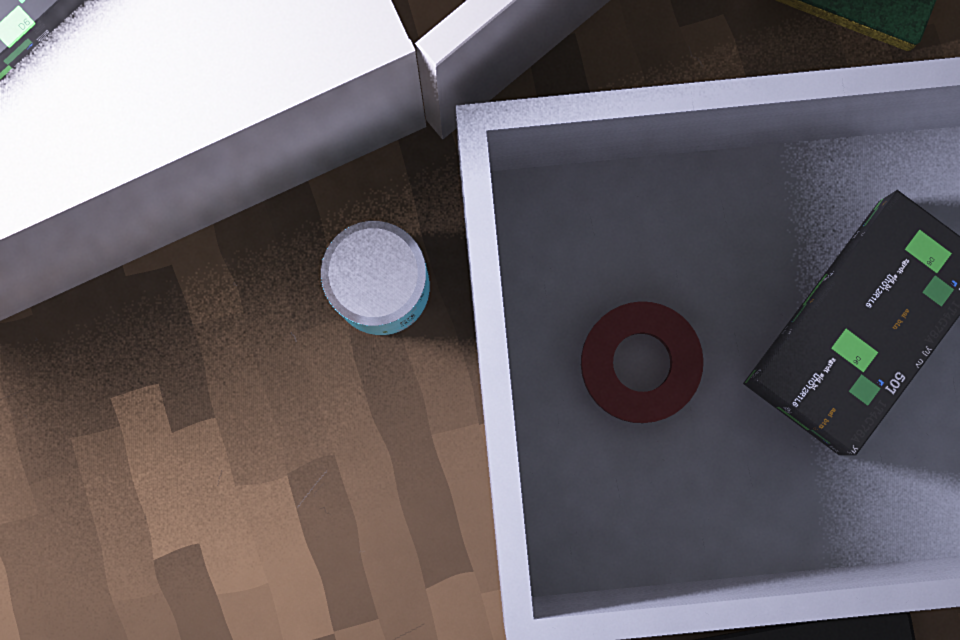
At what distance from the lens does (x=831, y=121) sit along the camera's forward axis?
1.582 m

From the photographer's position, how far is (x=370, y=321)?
60.84 inches

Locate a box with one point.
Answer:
(865, 326)

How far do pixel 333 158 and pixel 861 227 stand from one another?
288 mm

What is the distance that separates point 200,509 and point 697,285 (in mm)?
298

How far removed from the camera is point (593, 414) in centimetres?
167.2

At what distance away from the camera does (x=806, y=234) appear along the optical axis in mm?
1677

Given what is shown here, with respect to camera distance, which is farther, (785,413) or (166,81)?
(785,413)

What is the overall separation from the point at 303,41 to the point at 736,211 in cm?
38.9

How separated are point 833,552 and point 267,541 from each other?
1.013 ft

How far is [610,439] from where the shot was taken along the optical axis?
65.82 inches

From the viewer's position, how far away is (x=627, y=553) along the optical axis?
1.669 m

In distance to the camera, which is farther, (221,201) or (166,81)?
(221,201)

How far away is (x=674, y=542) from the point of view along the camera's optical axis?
5.477 feet

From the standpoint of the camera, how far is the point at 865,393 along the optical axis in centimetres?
159.7

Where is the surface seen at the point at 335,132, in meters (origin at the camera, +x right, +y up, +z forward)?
(-0.072, 0.093, 1.524)

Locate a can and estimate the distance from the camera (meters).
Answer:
(375, 277), 1.544 meters

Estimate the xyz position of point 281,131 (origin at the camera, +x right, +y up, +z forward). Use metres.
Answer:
(-0.093, 0.088, 1.428)
